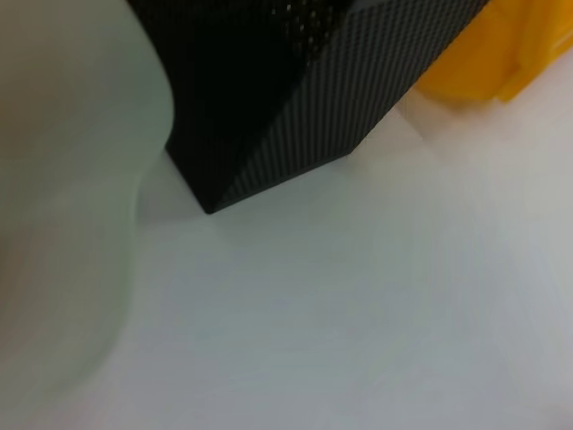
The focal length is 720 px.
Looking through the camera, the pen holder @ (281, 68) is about 18.8 centimeters away.
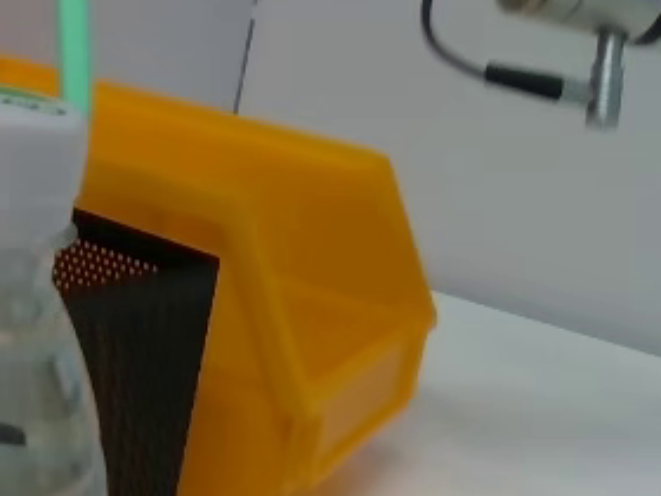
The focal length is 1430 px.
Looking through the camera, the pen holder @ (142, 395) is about 40.7 centimeters away.
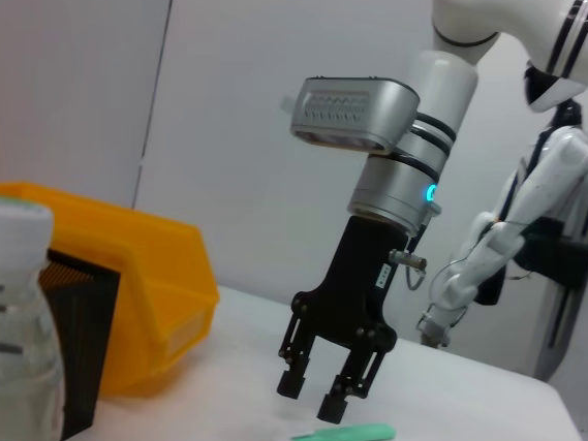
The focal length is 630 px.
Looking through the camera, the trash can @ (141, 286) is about 44.8 centimeters away.
